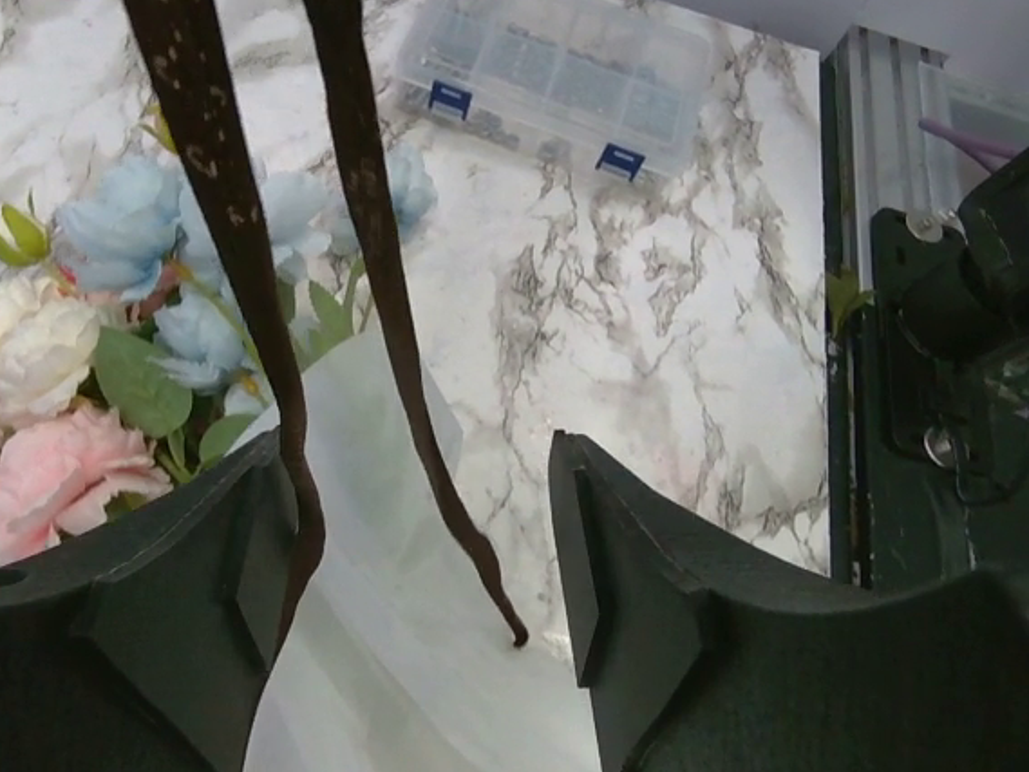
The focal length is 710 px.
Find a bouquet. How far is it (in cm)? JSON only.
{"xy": [94, 380], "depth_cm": 30.8}
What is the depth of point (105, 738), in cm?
7.0
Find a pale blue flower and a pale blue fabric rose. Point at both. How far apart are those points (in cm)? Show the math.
Pale blue flower: pixel (207, 348), depth: about 29.8 cm
Pale blue fabric rose: pixel (118, 234), depth: about 27.6 cm
Gap in the image plane: about 5.2 cm
Depth gap = 29.8 - 27.6 = 2.2 cm
Total distance = sqrt(gap in the image plane^2 + depth gap^2) = sqrt(5.2^2 + 2.2^2) = 5.6 cm
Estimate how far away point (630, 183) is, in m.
0.50
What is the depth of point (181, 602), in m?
0.09
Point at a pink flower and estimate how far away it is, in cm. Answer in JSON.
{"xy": [58, 470], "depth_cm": 27.6}
